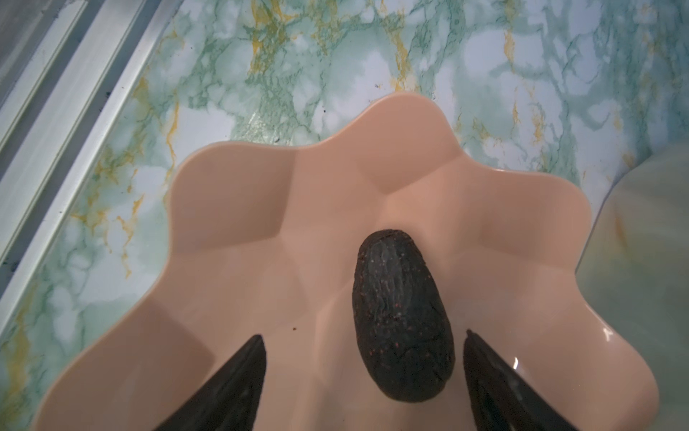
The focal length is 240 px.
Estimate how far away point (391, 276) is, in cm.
12.0
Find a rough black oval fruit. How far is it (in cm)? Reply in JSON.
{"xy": [405, 342], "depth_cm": 11.5}
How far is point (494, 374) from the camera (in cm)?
7.1
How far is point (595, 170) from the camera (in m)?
0.209
